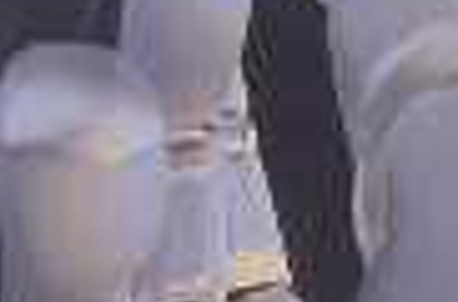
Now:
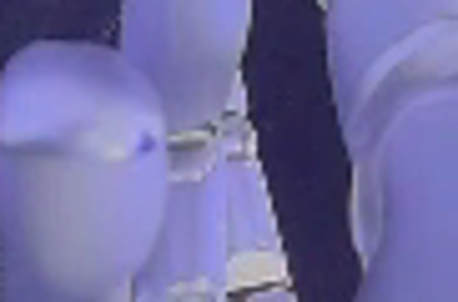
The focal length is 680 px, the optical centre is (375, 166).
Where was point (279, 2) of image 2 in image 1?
out of view
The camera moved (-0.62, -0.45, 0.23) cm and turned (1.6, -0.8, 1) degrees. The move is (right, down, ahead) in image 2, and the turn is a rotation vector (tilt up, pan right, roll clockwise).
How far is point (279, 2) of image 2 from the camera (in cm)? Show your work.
Match in image 1: out of view, so can't triangulate
Depth ≈ 91.2 cm
